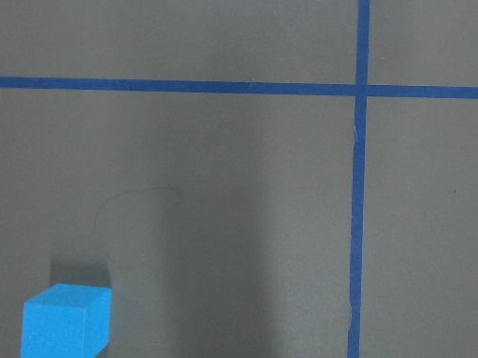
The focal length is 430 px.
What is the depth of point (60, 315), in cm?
33.9
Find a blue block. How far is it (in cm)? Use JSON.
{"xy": [67, 317], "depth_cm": 33.9}
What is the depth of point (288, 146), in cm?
38.1
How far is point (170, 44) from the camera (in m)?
0.386
